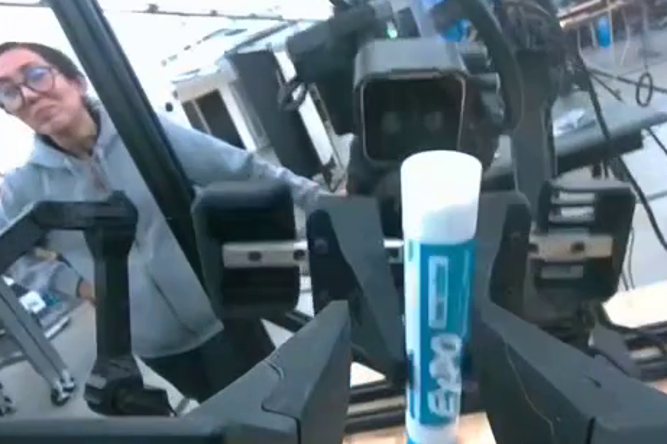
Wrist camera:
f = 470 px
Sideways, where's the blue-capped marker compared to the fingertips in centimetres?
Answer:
right 0.8
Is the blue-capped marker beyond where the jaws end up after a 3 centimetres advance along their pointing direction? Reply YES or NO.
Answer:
NO.
